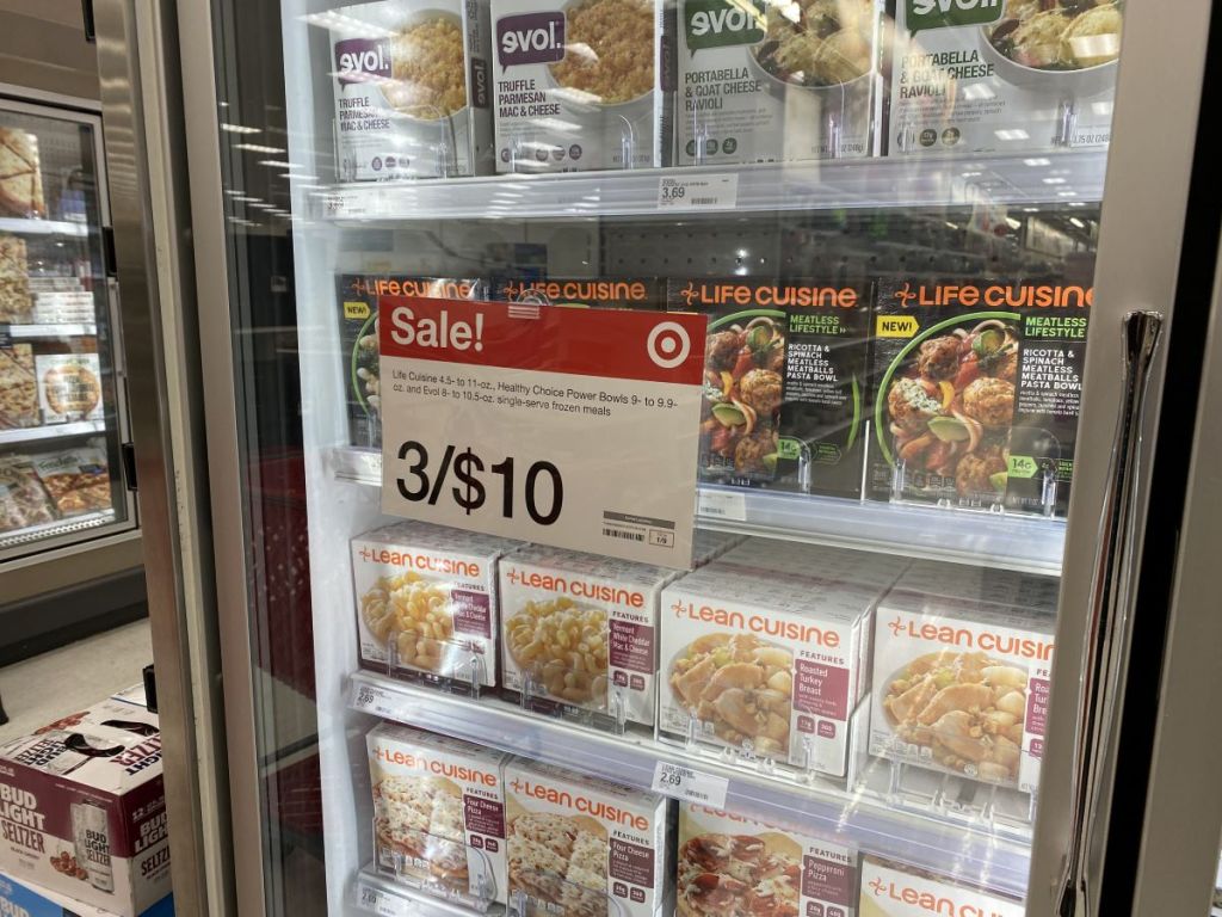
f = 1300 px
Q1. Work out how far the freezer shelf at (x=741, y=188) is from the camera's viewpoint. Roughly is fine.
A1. It's about 90cm away.

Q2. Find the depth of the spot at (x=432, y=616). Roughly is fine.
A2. It's 114cm away.

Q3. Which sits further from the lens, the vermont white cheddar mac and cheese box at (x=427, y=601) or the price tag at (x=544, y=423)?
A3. The vermont white cheddar mac and cheese box is farther.

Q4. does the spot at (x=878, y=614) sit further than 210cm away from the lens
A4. No.

